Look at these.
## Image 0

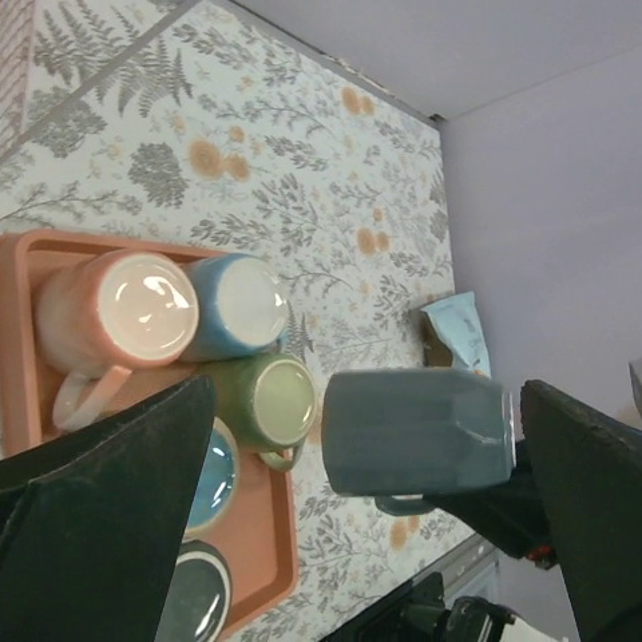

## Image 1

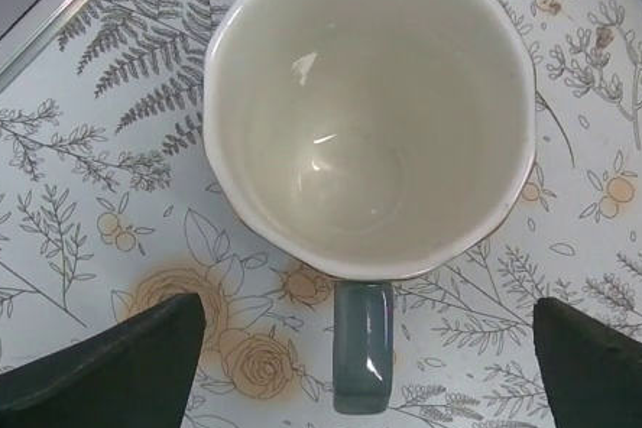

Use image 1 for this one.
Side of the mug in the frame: right.
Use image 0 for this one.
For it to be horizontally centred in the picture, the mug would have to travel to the right.
